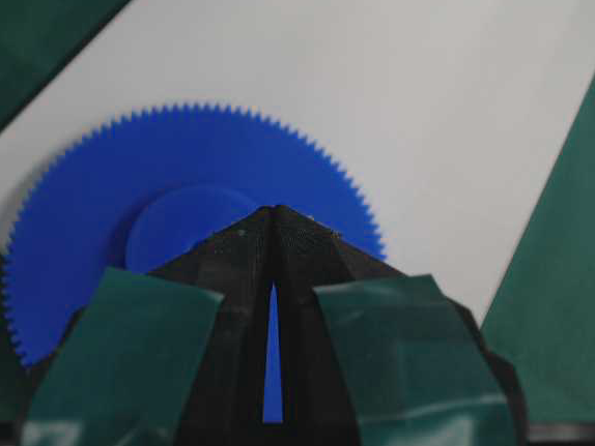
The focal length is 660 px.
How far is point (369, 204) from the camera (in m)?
0.304
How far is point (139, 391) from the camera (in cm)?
6.5
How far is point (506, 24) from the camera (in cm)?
36.6
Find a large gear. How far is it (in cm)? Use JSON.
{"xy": [193, 164], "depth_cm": 27.2}
